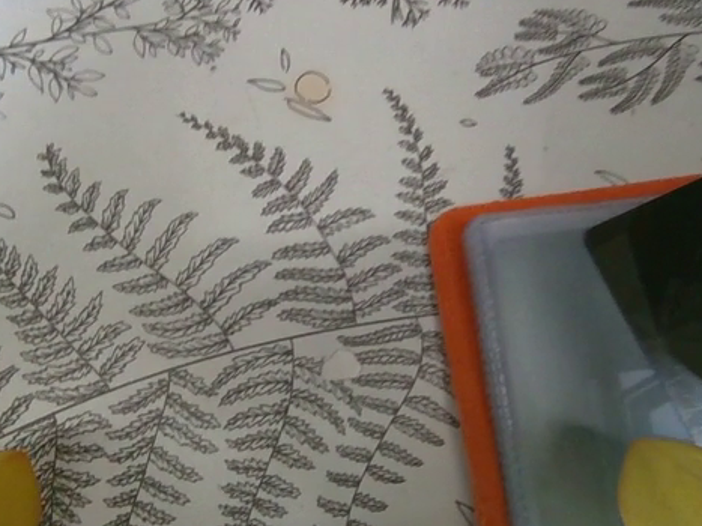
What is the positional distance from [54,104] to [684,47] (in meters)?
0.137

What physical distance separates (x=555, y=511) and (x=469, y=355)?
0.103 ft

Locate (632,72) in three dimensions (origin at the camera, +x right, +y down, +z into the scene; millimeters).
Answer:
(61, -42, 131)

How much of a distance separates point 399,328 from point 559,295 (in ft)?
0.101

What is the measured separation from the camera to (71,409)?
0.358 ft

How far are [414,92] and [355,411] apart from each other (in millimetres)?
67

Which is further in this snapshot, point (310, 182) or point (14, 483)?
point (310, 182)

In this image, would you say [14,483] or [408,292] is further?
[408,292]

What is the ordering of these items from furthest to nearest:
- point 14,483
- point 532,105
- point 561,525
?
point 532,105, point 561,525, point 14,483

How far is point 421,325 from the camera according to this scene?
118 mm

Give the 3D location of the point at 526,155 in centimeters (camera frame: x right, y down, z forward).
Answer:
(3.7, -2.3, 12.5)

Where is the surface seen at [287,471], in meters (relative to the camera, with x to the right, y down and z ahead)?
(-0.012, 0.040, 0.111)

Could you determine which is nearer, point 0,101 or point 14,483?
point 14,483

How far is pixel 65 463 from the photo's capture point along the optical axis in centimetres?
10.7

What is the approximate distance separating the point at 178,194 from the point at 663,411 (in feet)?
0.334

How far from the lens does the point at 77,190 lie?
11.6 cm

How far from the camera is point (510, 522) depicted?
0.109m

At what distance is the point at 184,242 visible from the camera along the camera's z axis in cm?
11.6

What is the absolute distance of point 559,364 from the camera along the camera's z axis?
11.0 centimetres

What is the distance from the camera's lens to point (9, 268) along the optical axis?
112 millimetres

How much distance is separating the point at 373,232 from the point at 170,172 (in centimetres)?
4.3

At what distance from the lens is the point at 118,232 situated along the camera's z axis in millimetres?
115

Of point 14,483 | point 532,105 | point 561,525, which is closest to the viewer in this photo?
point 14,483
